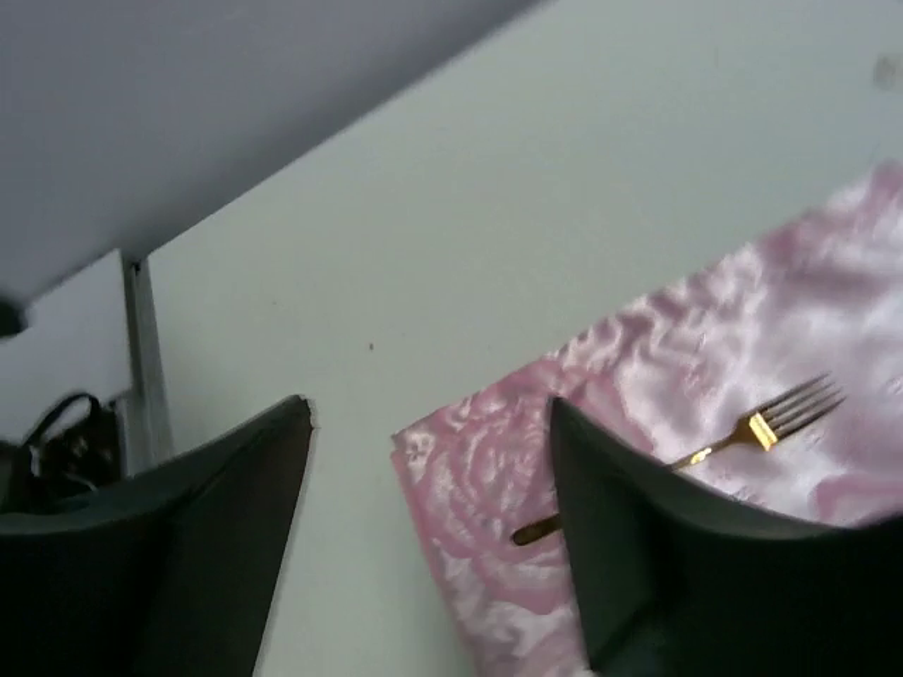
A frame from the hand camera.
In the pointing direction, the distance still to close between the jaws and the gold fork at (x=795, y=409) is 3.9in.
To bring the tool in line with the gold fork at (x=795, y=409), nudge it right.
